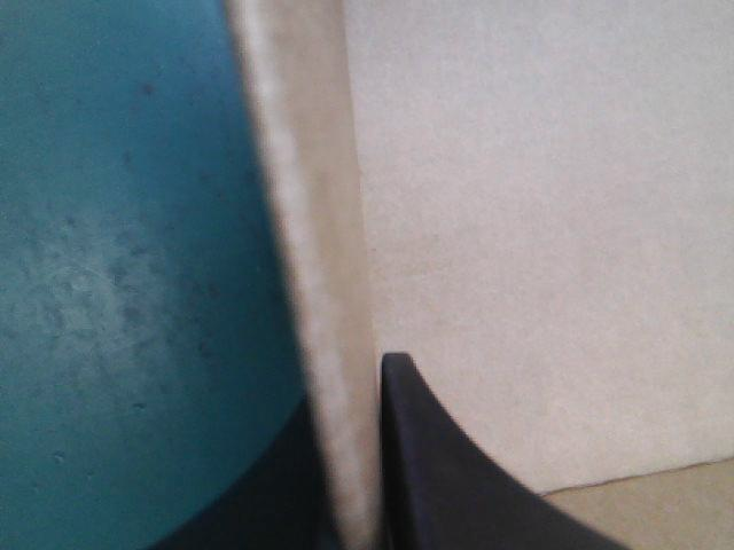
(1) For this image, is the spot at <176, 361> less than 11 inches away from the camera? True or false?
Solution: true
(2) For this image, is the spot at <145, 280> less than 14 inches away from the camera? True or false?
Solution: true
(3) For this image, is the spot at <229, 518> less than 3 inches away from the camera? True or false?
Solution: true
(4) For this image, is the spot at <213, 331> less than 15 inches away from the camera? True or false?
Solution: true
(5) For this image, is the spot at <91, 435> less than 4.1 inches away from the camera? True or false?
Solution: false
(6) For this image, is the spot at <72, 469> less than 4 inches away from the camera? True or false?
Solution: false
